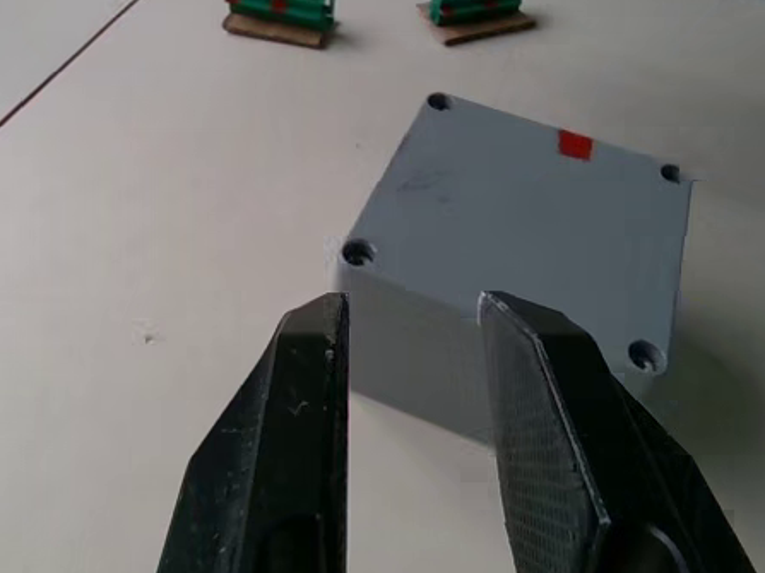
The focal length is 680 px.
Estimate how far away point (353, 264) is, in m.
0.163
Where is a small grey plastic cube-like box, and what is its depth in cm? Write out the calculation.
Position in the image: (497, 202)
Edges: (352, 234), (670, 329)
Size in the image = √((670 - 352)² + (329 - 234)²) = 332 px
Actual size ≈ 7.6 cm
Distance = focal length × actual size / size in the image = 680 × 7.6 / 332 = 15.6 cm
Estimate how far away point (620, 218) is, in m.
0.170
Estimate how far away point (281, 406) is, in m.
0.068
